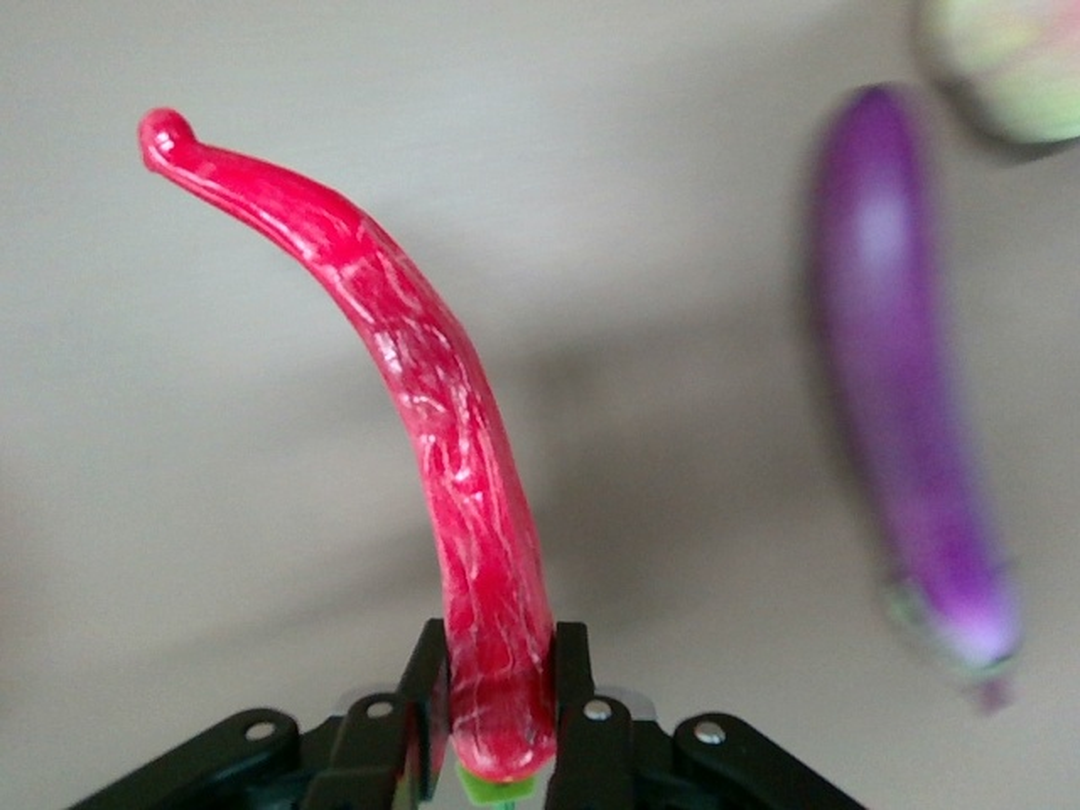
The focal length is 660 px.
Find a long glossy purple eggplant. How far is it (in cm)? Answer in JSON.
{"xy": [874, 286], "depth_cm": 21.8}
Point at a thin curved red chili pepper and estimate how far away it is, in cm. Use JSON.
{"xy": [496, 608], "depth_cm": 13.0}
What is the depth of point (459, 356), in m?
0.129
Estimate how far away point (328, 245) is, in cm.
12.6
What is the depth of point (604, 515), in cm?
25.7
